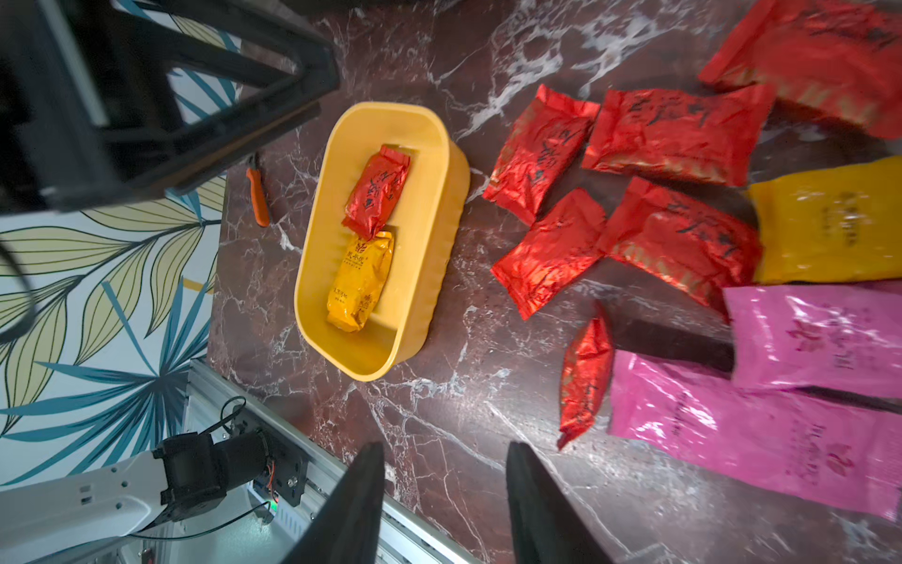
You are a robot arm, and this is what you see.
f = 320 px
Prompt: From the viewpoint of someone facing the lens, which side is the red sachet at x=552, y=126 on when compared to the yellow sachet at x=364, y=267, right or left?
Response: left

Prompt: If a robot told to pick up whichever of the yellow sachet at x=364, y=267 or the red sachet at x=552, y=126 is on the left grabbed the wrong one, which did it grab?
Response: the red sachet

